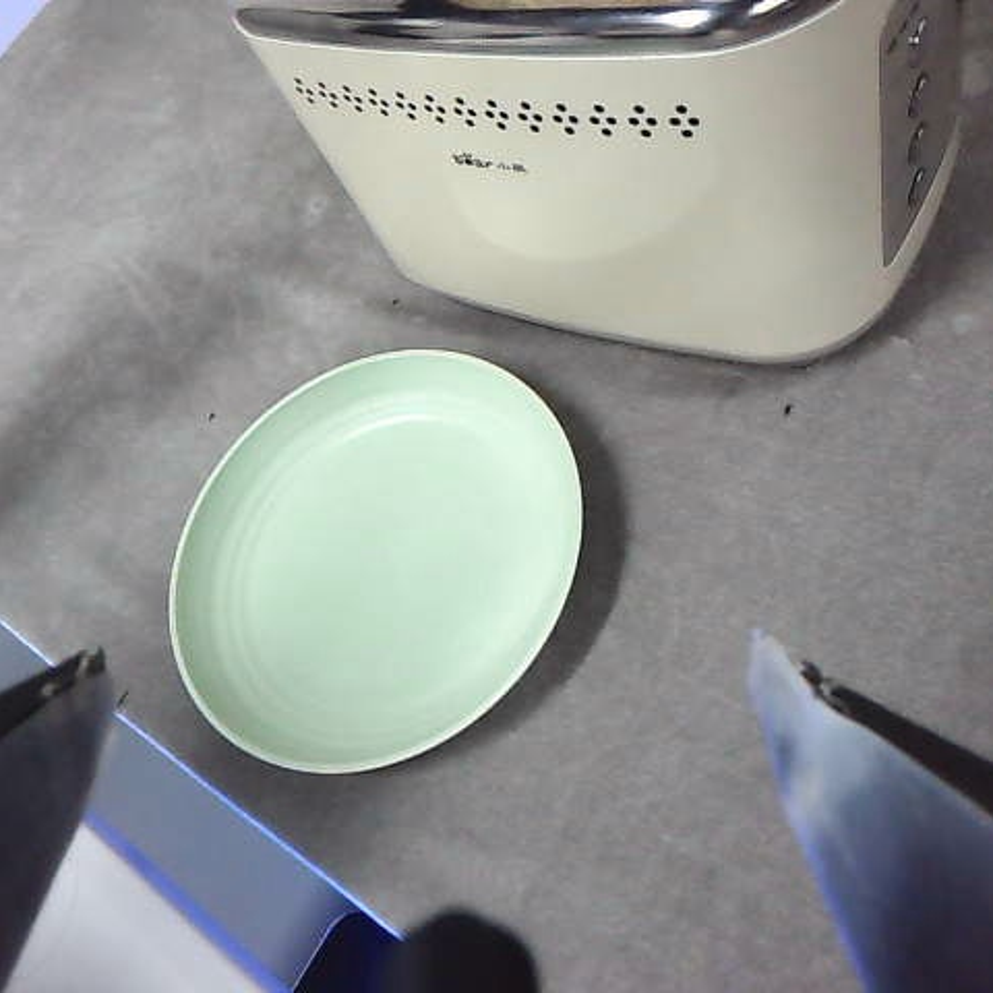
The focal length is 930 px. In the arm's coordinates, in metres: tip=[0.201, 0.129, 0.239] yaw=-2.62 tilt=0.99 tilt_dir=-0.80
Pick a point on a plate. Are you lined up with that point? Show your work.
Plate: pixel (377, 557)
Going straight down, the gripper lands at: (669, 918)
Error right in the image ≈ -0.110 m
Error up in the image ≈ 0.151 m
Image right, in the arm's axes = (cos(yaw), sin(yaw)) = (cos(-2.62), sin(-2.62)) = (-0.867, -0.498)
Image up, in the arm's axes = (-sin(yaw), cos(yaw)) = (0.498, -0.867)
Move = error right * image right + error up * image up = -0.110 * (-0.867, -0.498) + 0.151 * (0.498, -0.867) = (0.171, -0.076) m
Goal = tip + move = (0.201, 0.129) + (0.171, -0.076) = (0.372, 0.053) m
Distance to move = sqrt(0.171^2 + (-0.076)^2) = 0.187 m
Lined up (within 0.02 m)? 0.187 >= 0.02, so no
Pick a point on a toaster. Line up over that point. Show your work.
Toaster: pixel (704, 176)
Going straight down, the gripper lands at: (669, 918)
Error right in the image ≈ 0.053 m
Error up in the image ≈ 0.194 m
Image right, in the arm's axes = (cos(yaw), sin(yaw)) = (cos(-2.62), sin(-2.62)) = (-0.867, -0.498)
Image up, in the arm's axes = (-sin(yaw), cos(yaw)) = (0.498, -0.867)
Move = error right * image right + error up * image up = 0.053 * (-0.867, -0.498) + 0.194 * (0.498, -0.867) = (0.051, -0.195) m
Goal = tip + move = (0.201, 0.129) + (0.051, -0.195) = (0.252, -0.066) m
Distance to move = sqrt(0.051^2 + (-0.195)^2) = 0.202 m
Lined up before the move (within 0.02 m)? 0.202 >= 0.02, so no
